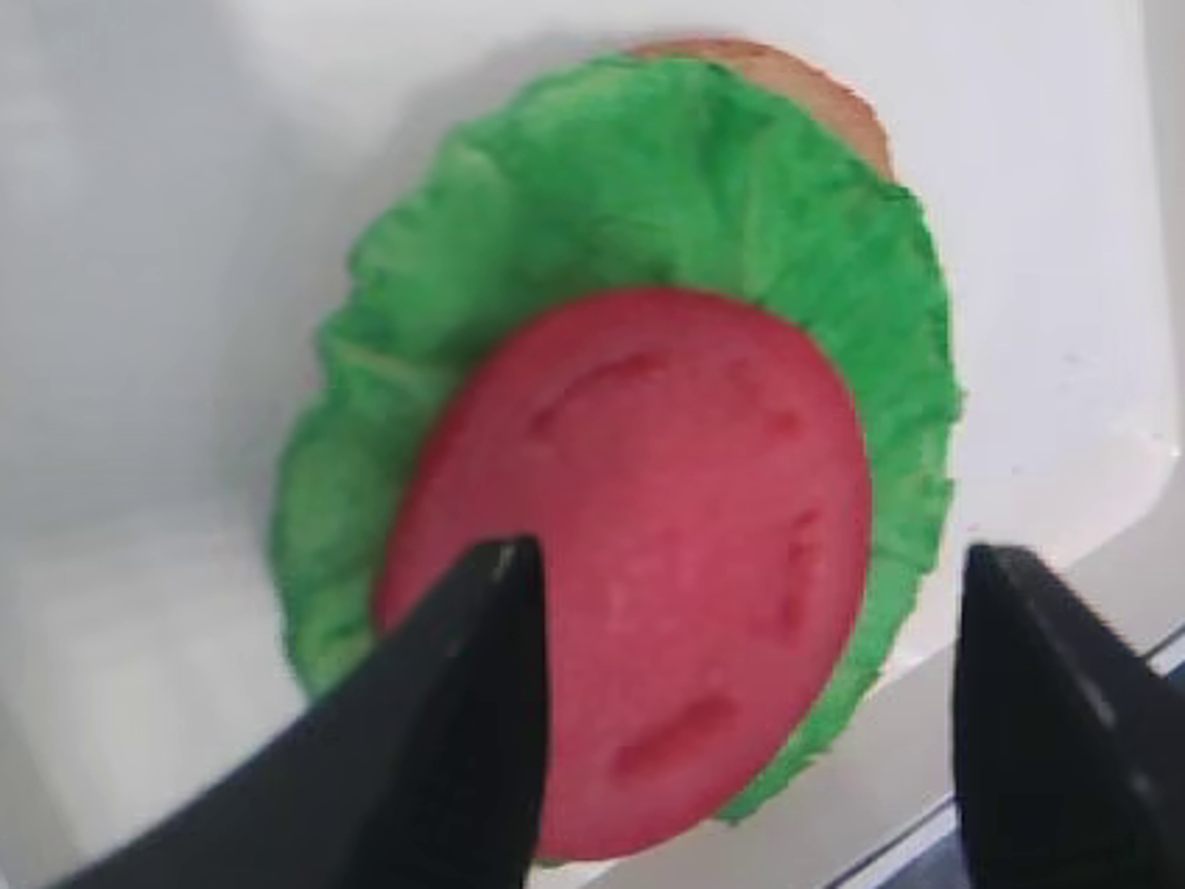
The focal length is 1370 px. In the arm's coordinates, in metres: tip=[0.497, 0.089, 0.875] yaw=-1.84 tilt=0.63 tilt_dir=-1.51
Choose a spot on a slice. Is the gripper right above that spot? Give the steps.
Slice: pixel (666, 434)
Spot straight below the gripper: (468, 434)
Offset right in the image: about 0.024 m
Offset up in the image: about -0.003 m
Image right, in the arm's axes = (cos(yaw), sin(yaw)) = (cos(-1.84), sin(-1.84)) = (-0.266, -0.964)
Image up, in the arm's axes = (-sin(yaw), cos(yaw)) = (0.964, -0.266)
Move = offset right * image right + offset up * image up = 0.024 * (-0.266, -0.964) + (-0.003) * (0.964, -0.266) = (-0.009, -0.022) m
Goal = tip + move = (0.497, 0.089) + (-0.009, -0.022) = (0.488, 0.067) m
Length of the move = sqrt((-0.009)^2 + (-0.022)^2) = 0.024 m
Lined up (within 0.02 m)? 0.024 >= 0.02, so no
